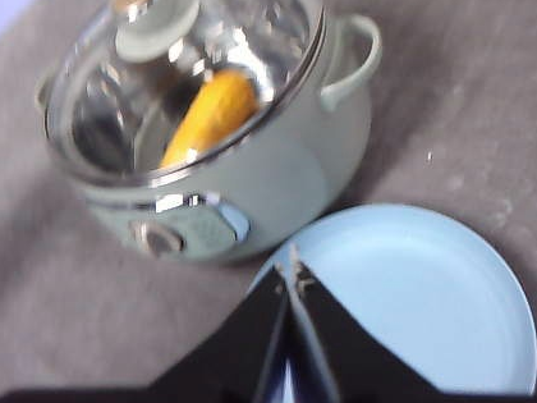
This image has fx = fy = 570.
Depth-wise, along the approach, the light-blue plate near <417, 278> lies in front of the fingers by 23.5 centimetres.
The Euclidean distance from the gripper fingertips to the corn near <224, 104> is 34.5 centimetres.
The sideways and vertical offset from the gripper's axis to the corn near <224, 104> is 5.2 centimetres to the left and 4.9 centimetres down.
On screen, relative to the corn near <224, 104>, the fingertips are lower.
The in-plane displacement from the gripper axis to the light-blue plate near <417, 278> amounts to 9.0 centimetres to the right and 14.8 centimetres down.
